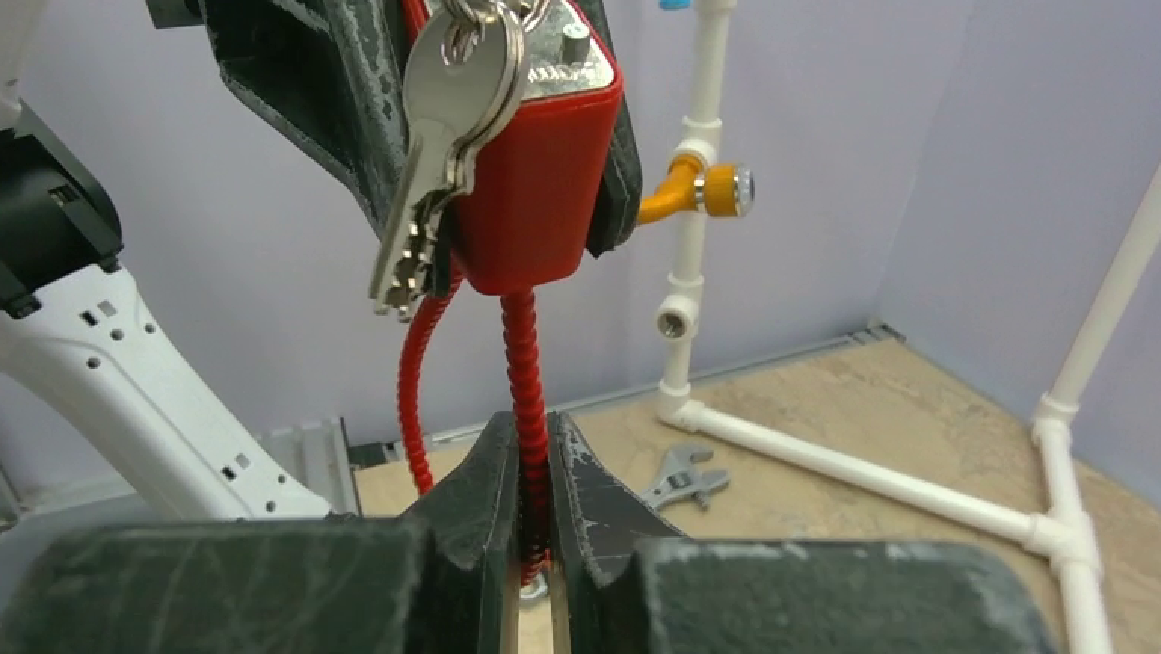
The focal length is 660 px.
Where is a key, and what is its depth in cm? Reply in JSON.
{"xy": [459, 104], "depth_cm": 6.6}
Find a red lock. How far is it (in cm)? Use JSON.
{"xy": [526, 210], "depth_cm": 7.6}
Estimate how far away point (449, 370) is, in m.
0.716
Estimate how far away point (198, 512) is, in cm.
34.5
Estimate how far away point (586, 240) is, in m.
0.091
